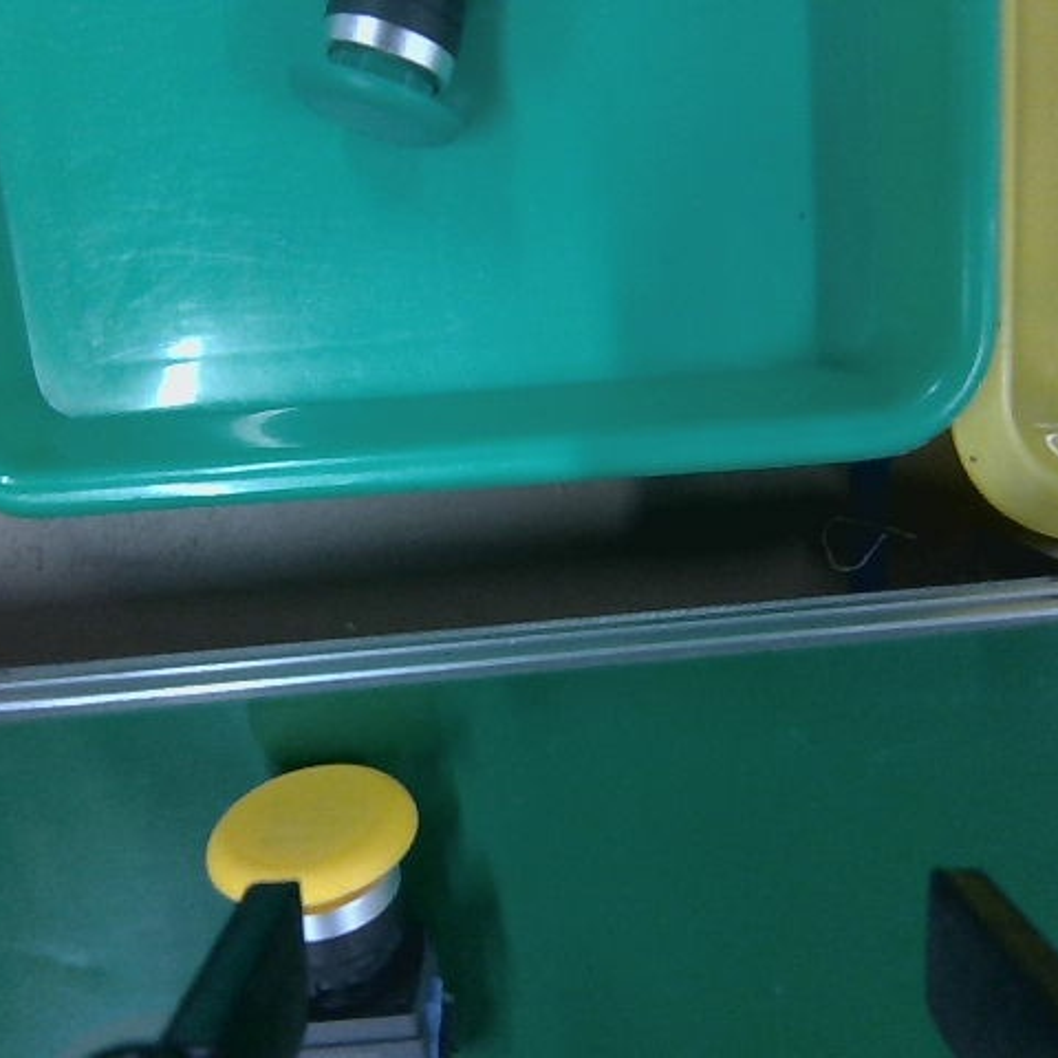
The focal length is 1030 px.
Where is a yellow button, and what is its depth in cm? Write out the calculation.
Location: (325, 827)
Endpoints: (220, 890), (405, 787)
Size in pixels = sqrt((405 - 220)^2 + (890 - 787)^2) = 212 px
Actual size: about 3.8 cm
Depth = focal length * actual size / size in pixels = 1030 * 3.8 / 212 = 18.5 cm
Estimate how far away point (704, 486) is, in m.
0.270
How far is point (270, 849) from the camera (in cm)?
18.7
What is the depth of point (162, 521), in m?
0.270
